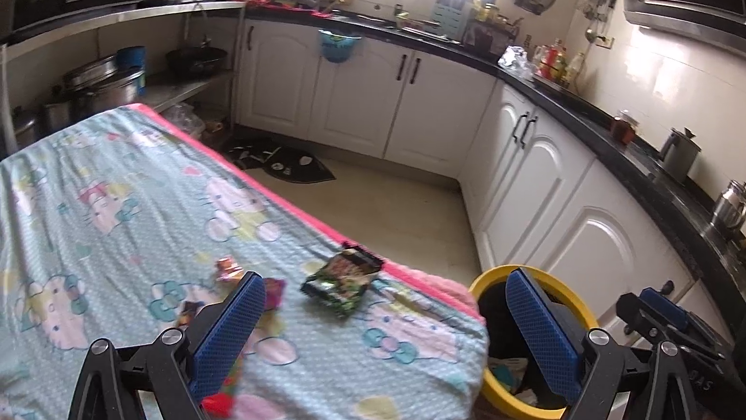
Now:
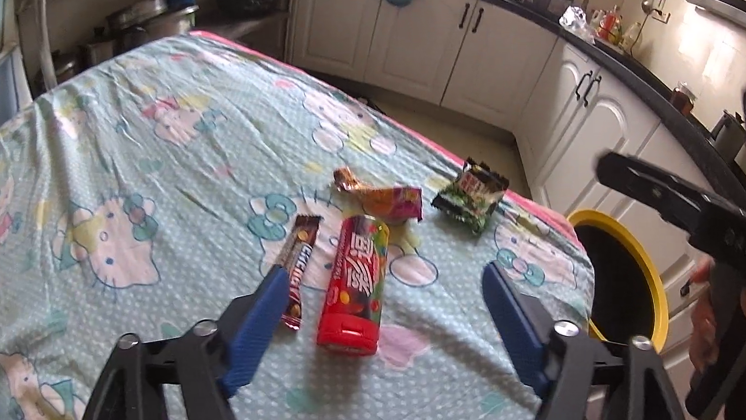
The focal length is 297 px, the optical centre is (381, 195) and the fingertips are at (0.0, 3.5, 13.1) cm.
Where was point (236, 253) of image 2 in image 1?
[140, 330]
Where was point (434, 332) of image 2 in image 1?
[287, 405]
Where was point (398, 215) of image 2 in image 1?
[265, 302]
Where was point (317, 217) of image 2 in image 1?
[198, 304]
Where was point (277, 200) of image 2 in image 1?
[172, 287]
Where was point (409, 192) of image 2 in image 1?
[269, 284]
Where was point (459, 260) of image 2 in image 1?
[322, 342]
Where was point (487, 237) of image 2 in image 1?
[356, 318]
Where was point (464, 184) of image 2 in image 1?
[334, 269]
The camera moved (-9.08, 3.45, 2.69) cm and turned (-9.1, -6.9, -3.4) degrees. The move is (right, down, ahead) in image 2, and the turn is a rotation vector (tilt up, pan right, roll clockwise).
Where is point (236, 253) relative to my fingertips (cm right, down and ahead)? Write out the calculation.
Same point in image 1: (140, 330)
Lens distortion: too large to triangulate
Depth ≈ 18.4 cm
Right of the camera ≈ -10.0 cm
Down from the camera ≈ 4.0 cm
Offset = (right, down, depth) - fingertips = (-10.0, 4.0, 18.4) - (0.0, 3.5, 13.1) = (-10.0, 0.5, 5.3) cm
Would the fingertips close on that exact spot? no
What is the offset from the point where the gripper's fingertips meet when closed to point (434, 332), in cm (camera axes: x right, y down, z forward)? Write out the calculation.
Same point in image 1: (287, 405)
Lens distortion: too large to triangulate
Depth ≈ 17.8 cm
Right of the camera ≈ 3.4 cm
Down from the camera ≈ 9.0 cm
Offset = (right, down, depth) - fingertips = (3.4, 9.0, 17.8) - (0.0, 3.5, 13.1) = (3.4, 5.5, 4.7) cm
Would the fingertips close on that exact spot? no
